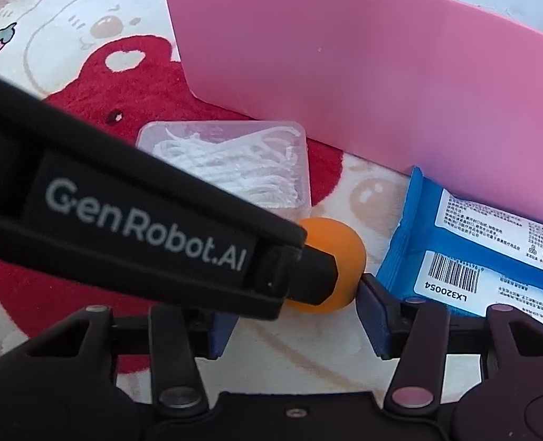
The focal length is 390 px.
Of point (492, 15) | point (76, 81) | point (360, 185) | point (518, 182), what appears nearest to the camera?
point (492, 15)

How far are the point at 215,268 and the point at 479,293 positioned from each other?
14.1cm

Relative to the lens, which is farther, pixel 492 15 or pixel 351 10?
pixel 351 10

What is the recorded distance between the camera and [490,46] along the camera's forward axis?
128 mm

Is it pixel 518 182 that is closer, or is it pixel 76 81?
pixel 518 182

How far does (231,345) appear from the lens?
166 millimetres

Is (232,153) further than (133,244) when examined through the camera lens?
Yes

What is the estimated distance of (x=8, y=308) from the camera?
16.8 cm

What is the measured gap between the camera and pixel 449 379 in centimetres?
14.9

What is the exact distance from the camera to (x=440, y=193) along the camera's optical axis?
0.612ft

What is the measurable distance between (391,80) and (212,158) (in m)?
0.095

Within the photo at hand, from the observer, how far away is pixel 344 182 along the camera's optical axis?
21.8 centimetres

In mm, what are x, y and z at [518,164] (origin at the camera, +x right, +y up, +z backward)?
(121, 26, -164)

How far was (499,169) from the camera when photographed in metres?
0.173

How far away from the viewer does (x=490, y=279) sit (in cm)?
15.8

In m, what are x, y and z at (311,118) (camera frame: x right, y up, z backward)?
(0.022, 0.058, -0.219)

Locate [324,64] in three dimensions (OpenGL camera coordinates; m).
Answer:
(0.025, 0.077, -0.182)

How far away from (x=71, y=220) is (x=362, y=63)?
0.526 ft

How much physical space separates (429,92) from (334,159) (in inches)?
3.04

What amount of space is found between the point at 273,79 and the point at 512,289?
0.541 feet

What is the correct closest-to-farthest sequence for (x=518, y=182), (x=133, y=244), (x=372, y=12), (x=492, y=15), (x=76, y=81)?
(x=133, y=244)
(x=492, y=15)
(x=372, y=12)
(x=518, y=182)
(x=76, y=81)

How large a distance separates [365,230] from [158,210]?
0.533 feet

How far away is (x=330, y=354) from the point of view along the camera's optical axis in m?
0.163
